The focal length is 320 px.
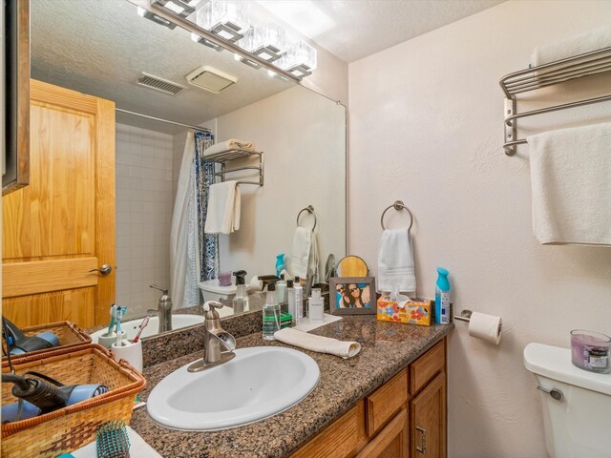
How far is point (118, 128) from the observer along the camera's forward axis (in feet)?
3.30

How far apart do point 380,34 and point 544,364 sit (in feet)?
5.08

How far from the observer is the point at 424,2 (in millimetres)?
1339

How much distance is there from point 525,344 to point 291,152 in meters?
1.32

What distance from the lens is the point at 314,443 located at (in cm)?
76

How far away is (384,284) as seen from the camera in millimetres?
1603

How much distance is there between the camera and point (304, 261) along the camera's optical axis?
1.68 metres

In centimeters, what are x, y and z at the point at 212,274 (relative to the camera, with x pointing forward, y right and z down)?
(128, -37, 18)

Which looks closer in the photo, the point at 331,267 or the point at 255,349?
the point at 255,349

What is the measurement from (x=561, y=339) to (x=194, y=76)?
170cm

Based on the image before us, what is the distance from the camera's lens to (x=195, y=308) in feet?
3.92

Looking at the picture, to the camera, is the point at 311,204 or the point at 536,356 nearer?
the point at 536,356

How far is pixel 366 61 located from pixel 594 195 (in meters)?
1.24

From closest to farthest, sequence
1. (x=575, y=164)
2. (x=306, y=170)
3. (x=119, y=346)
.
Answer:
(x=119, y=346), (x=575, y=164), (x=306, y=170)

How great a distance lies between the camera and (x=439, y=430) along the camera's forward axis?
4.62 ft

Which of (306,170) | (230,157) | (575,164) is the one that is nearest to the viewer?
(575,164)

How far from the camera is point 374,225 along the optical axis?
174cm

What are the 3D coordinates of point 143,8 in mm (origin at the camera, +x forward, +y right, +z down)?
(1044, -522, -713)

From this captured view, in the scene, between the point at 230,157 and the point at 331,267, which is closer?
the point at 230,157

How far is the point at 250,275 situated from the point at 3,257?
0.83 meters

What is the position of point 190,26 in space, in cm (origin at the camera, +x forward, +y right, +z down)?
(113, -40, -71)

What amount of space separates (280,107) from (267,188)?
0.39 meters

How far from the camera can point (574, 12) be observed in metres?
1.19
